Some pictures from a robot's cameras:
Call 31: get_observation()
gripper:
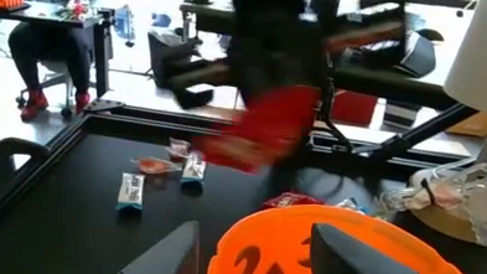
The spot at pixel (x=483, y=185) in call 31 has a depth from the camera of 57.8 centimetres.
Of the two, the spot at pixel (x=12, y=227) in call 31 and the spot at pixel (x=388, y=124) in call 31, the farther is the spot at pixel (x=388, y=124) in call 31.
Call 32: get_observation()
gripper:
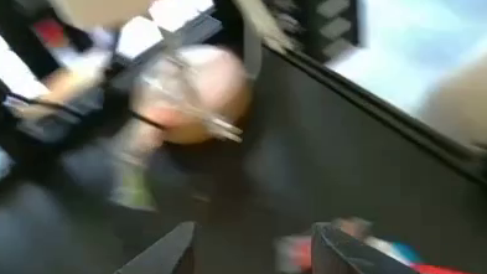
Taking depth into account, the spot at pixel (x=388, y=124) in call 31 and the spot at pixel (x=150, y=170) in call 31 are 287.4 centimetres apart.
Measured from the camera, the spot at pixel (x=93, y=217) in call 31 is 47.5 centimetres away.
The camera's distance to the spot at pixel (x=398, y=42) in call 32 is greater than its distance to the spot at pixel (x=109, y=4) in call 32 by 142.3 centimetres.
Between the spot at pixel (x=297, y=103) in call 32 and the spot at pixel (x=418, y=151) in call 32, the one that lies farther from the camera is the spot at pixel (x=297, y=103) in call 32.
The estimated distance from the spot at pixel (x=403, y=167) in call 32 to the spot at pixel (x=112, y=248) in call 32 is 30.2 centimetres.
